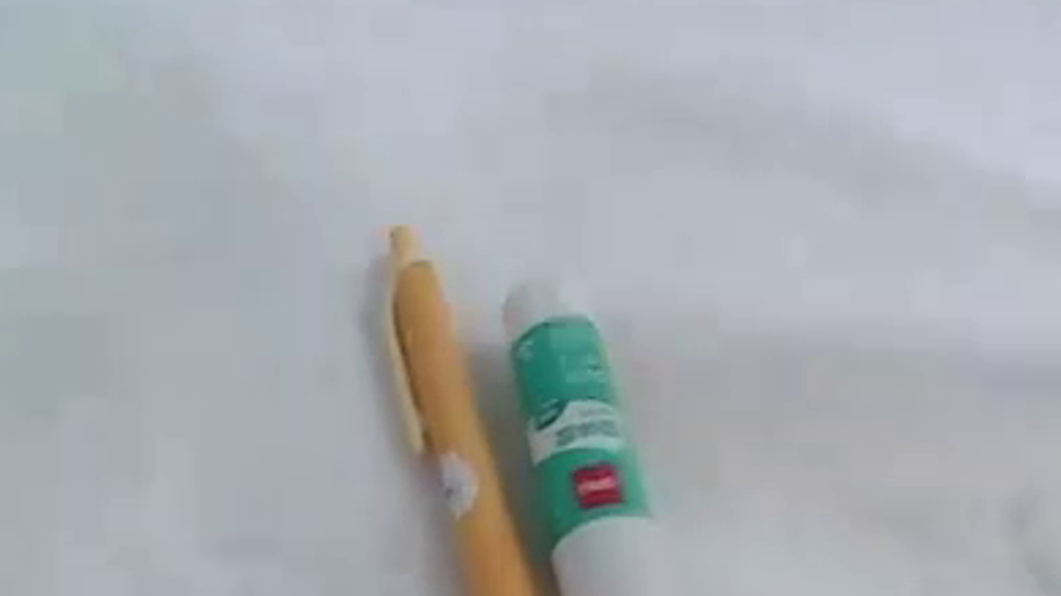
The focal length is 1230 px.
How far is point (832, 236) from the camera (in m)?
0.333
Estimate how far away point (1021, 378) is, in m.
0.306
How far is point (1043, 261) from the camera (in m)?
0.327
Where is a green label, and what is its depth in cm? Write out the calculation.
Pixel: (586, 463)
Edge pixels: (529, 438), (619, 416)
Size in pixels = sqrt((619 - 529)**2 + (438 - 416)**2) = 93 px
Actual size ~ 2.1 cm
Distance from the camera = focal length * actual size / size in pixels = 1230 * 2.1 / 93 = 27.8 cm
